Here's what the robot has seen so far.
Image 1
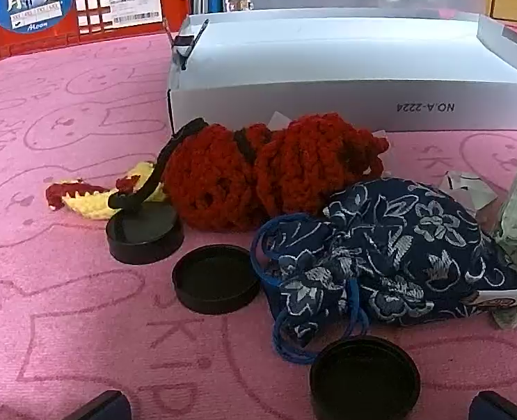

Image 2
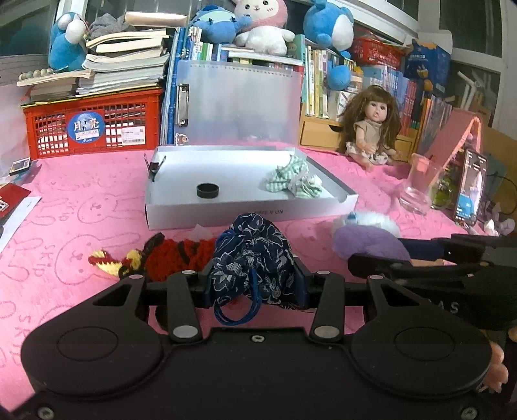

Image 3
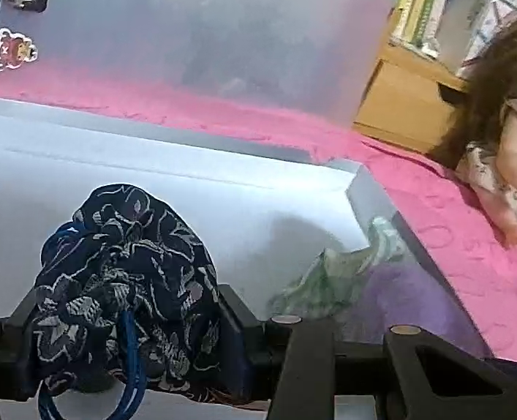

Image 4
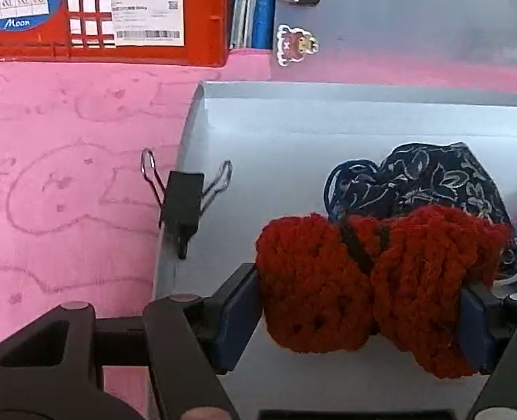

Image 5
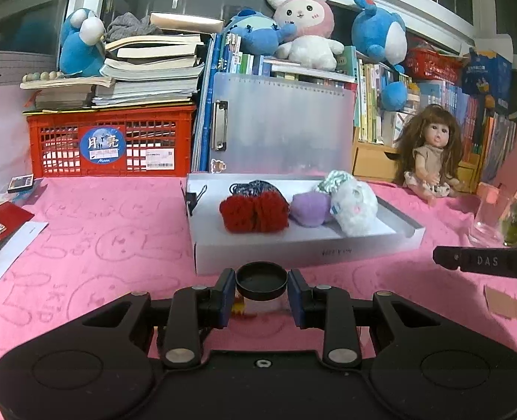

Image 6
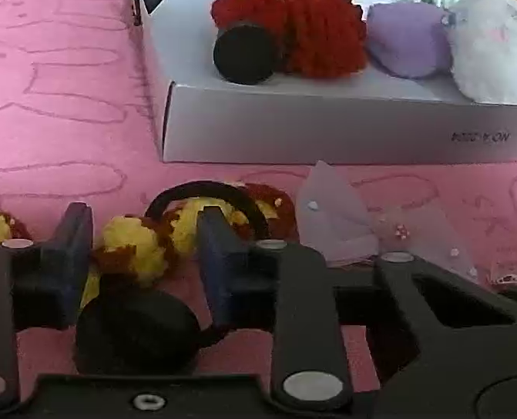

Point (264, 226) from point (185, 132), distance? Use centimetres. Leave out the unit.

6.7

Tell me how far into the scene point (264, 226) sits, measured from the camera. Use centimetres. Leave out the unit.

17.1

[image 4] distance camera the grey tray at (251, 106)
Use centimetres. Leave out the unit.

28.8

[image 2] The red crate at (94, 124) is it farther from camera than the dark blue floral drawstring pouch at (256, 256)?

yes

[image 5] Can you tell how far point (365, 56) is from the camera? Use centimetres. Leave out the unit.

60.7

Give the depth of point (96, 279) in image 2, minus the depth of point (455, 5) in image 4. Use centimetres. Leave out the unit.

-16.1

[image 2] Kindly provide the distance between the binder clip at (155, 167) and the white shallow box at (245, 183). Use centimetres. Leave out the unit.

15.1

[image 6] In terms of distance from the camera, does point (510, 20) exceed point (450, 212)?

yes

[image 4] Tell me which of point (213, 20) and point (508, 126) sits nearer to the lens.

point (508, 126)

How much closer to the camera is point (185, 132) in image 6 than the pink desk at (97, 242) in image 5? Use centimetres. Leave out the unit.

7.0

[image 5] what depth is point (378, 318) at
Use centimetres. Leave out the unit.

8.2

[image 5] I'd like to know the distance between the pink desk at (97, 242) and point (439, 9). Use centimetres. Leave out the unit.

119.3

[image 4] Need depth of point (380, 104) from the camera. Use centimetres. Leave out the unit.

28.5

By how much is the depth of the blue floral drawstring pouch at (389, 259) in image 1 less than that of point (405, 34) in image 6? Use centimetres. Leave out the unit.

16.5

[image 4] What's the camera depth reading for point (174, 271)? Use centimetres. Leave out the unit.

19.9

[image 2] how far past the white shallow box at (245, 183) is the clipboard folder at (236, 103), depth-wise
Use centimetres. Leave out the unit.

14.9

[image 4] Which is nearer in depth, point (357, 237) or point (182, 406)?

point (182, 406)

